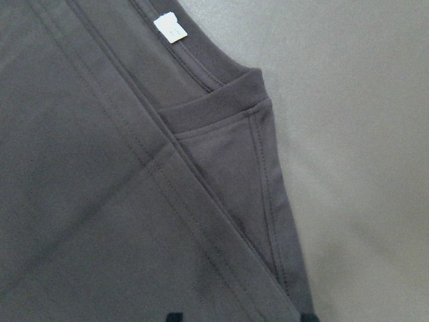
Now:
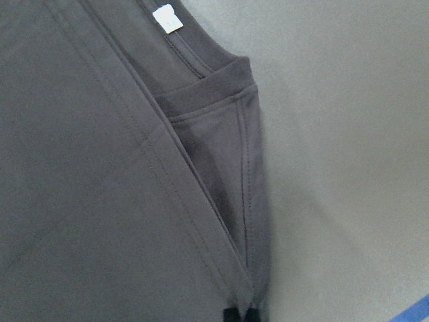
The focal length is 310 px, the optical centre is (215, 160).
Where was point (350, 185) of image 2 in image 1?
[403, 227]
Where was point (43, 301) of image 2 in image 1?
out of view
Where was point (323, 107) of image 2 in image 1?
[368, 137]
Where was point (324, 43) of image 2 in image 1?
[366, 65]
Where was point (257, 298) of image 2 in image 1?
out of view
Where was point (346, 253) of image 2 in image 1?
[402, 308]
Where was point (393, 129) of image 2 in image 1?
out of view
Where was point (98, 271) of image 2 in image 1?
out of view
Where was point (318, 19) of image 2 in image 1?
[358, 39]
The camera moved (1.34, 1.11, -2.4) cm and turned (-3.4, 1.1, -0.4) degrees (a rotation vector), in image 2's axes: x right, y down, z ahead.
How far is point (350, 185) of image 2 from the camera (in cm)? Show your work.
Match in image 1: (403, 227)
Lens distortion: small
Without the rotation = (403, 227) rotated by (3.4, -1.1, 0.4) degrees = (393, 209)
Parallax in x = 393 - 350 = 43 px
Pixels from centre = 393 - 215 = 178 px
Depth = (focal length · move right - pixels from centre · move ahead) / parallax = (310 · 1.34 - 178 · (-2.4)) / 43 = (415.4 - (-427.2)) / 43 = 842.6 / 43 = 19.6 cm
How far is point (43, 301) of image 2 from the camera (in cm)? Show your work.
Match in image 1: out of view, so can't triangulate
Estimated depth ≈ 20.6 cm
